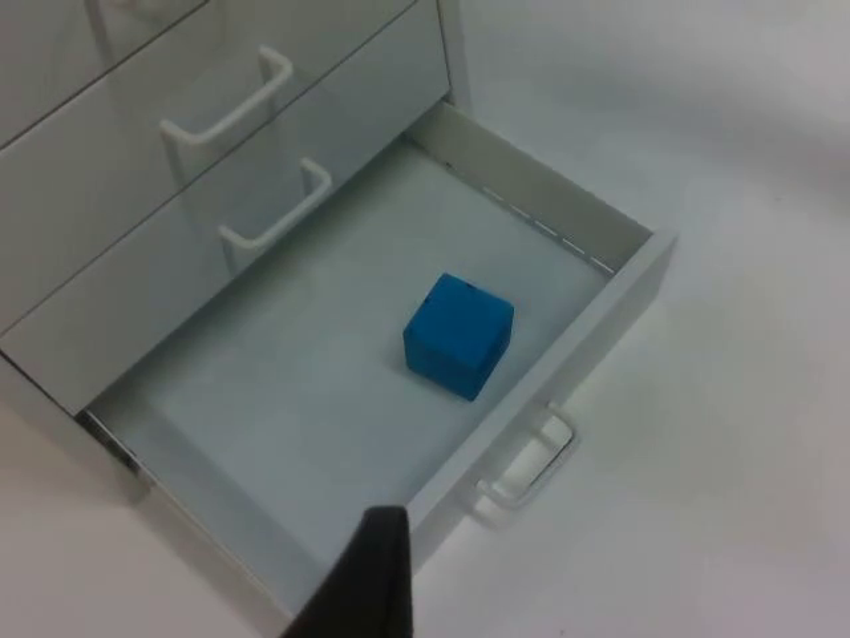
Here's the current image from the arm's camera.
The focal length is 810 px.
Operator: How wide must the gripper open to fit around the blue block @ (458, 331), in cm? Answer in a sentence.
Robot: The true width of the blue block @ (458, 331) is 5.8 centimeters.
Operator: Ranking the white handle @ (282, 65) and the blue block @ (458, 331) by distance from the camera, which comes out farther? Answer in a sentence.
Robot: Between the blue block @ (458, 331) and the white handle @ (282, 65), the one that lies farther from the camera is the blue block.
